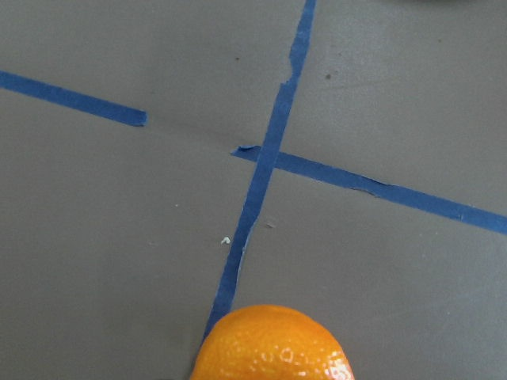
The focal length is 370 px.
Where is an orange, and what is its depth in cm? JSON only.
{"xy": [261, 342], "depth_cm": 14.8}
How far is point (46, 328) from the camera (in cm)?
18.8
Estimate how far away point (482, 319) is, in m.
0.197
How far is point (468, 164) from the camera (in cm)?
21.2
